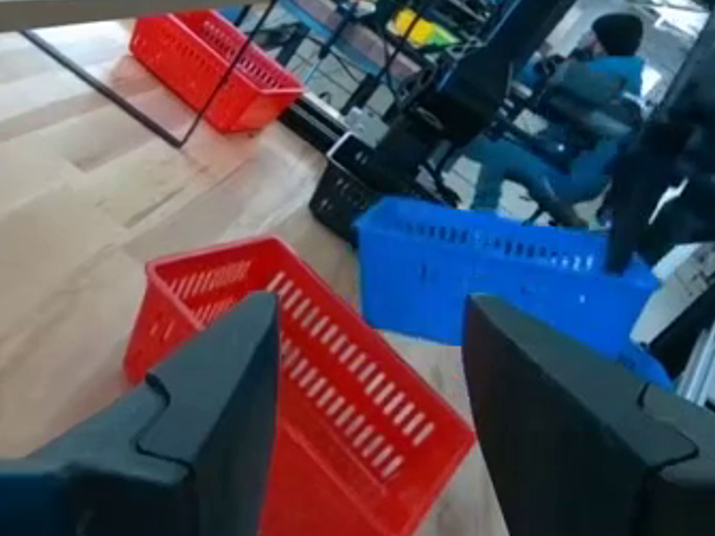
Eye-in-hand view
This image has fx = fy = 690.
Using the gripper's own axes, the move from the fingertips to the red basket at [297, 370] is 1 inch left, 6 inches down and 9 inches forward.
